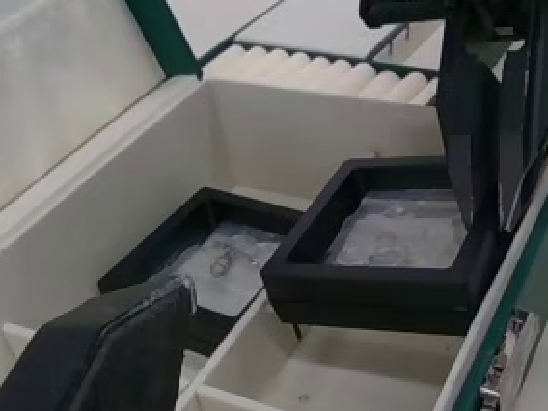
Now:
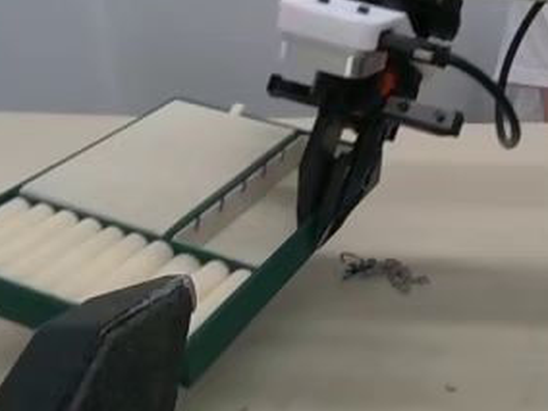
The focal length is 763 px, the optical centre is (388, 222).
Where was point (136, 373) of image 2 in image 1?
on the gripper
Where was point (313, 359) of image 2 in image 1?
out of view
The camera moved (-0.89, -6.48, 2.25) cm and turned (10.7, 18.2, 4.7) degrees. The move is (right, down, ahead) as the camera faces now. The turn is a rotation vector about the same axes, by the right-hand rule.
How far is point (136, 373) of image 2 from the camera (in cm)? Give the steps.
In image 1: it moves with the camera, so can't triangulate
Depth ≈ 7.9 cm
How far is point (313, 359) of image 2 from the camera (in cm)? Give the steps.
In image 1: out of view, so can't triangulate
Depth ≈ 40.4 cm
